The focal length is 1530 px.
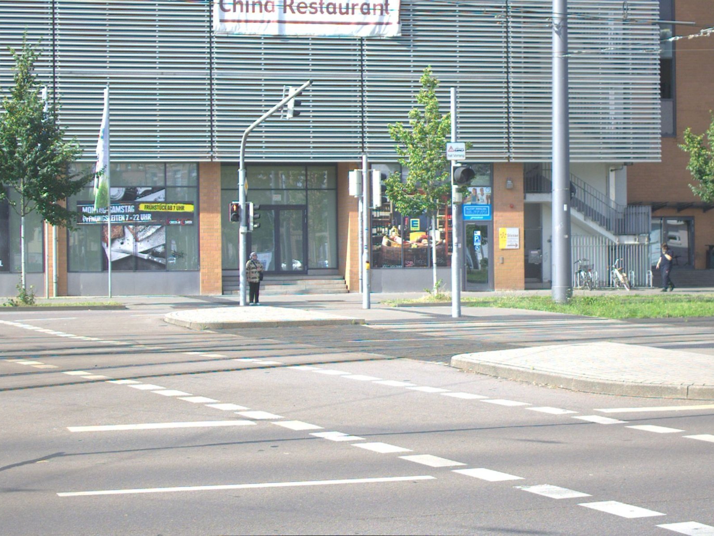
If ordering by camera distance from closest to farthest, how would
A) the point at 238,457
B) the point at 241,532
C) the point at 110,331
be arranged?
the point at 241,532 → the point at 238,457 → the point at 110,331

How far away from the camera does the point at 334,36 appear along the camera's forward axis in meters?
54.2

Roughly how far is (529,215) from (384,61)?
769cm

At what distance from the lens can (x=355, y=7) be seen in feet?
177

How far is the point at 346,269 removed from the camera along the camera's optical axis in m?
56.7

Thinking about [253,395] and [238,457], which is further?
[253,395]

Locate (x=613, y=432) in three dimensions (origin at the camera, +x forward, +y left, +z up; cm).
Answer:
(1190, -199, -127)

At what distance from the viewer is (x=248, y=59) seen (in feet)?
174

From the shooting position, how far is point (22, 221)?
52.4 m

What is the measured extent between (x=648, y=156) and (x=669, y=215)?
283 inches

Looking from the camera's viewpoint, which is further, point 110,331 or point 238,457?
point 110,331

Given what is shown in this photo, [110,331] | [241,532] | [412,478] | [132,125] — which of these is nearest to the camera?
[241,532]

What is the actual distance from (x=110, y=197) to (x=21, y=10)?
7.42 meters

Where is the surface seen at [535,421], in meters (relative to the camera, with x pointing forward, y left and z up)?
(12.58, -1.46, -1.25)

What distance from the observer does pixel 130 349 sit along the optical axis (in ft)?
69.6

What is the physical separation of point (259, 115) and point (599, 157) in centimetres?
1254

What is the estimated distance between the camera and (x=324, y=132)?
53.7 m

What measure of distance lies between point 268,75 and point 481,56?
774 centimetres

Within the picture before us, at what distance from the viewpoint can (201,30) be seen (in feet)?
174

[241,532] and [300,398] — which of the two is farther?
[300,398]

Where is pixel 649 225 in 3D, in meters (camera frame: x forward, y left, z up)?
(58.87, -11.20, 1.62)

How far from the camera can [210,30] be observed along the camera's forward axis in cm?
5317

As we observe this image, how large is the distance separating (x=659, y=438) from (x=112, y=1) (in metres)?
43.6
